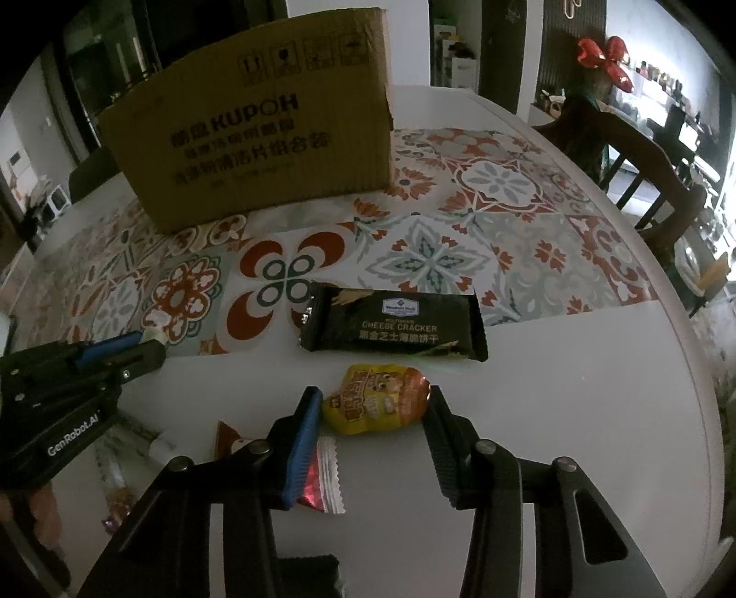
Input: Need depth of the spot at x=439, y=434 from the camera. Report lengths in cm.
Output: 8.9
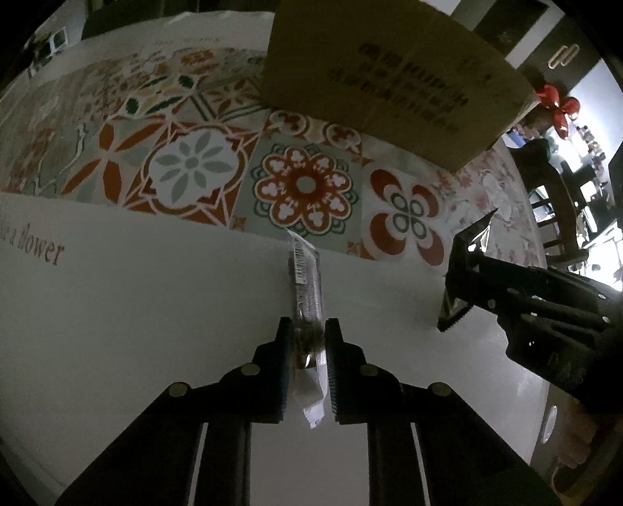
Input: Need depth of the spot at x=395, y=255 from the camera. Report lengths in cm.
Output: 17.1
